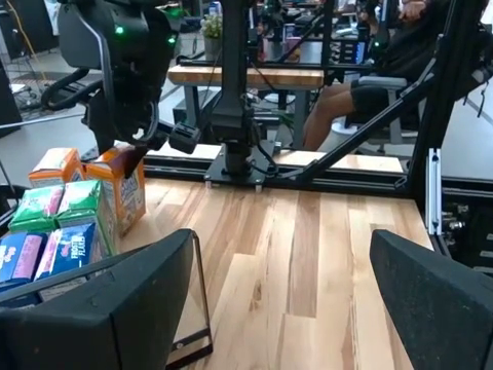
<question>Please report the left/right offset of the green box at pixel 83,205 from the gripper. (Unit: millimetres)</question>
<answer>left 198 mm</answer>
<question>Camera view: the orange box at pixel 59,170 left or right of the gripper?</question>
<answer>left</answer>
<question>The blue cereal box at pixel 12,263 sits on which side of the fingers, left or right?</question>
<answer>left</answer>
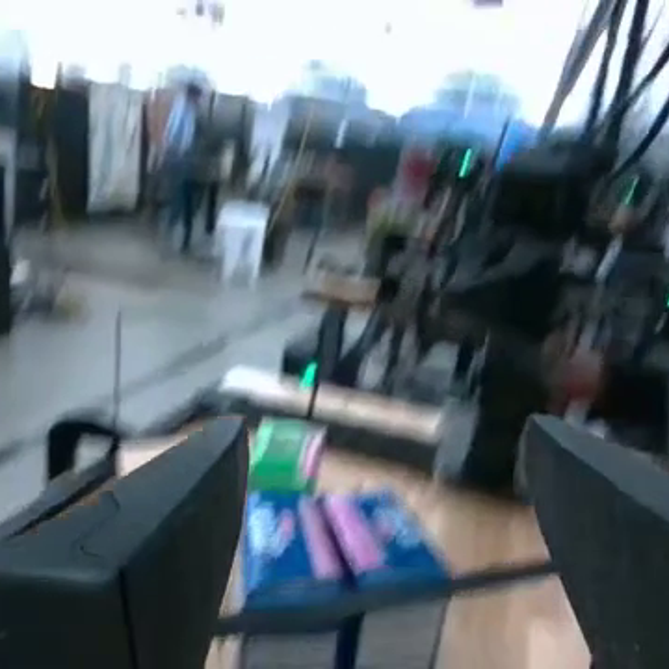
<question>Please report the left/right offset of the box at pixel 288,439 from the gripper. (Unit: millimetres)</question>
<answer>left 42 mm</answer>
